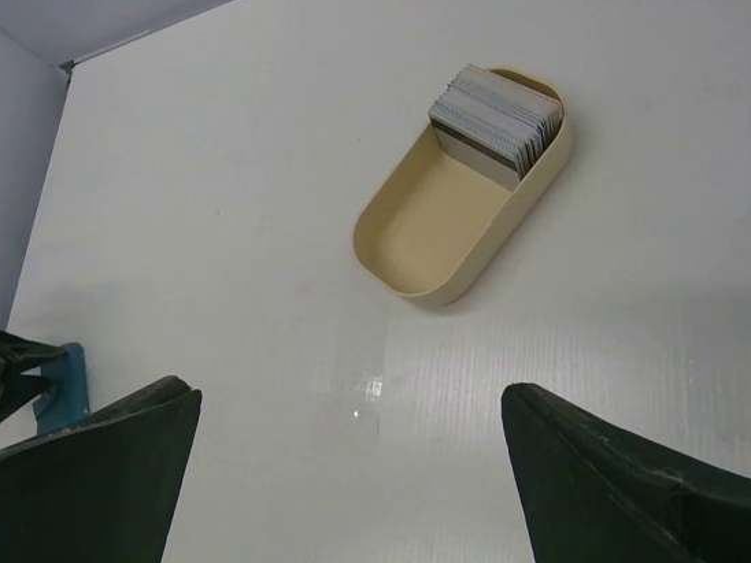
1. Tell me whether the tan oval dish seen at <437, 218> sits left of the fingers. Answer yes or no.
no
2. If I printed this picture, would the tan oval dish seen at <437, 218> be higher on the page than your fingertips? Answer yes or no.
Yes.
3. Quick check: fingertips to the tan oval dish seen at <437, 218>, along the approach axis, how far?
About 0.268 m.
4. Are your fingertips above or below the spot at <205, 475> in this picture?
Above.
